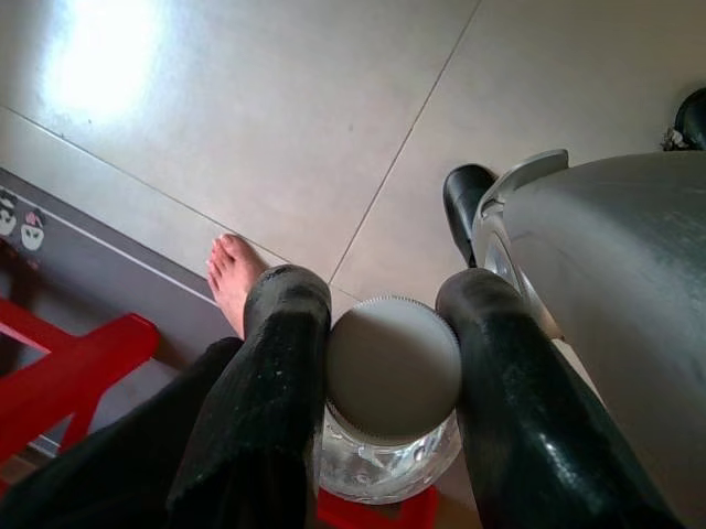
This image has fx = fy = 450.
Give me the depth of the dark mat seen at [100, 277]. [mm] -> 711
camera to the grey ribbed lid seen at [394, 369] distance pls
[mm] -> 79
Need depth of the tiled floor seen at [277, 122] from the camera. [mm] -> 596
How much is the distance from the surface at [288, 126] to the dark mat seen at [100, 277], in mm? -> 393
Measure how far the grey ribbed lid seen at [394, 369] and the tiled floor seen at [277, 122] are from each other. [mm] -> 567
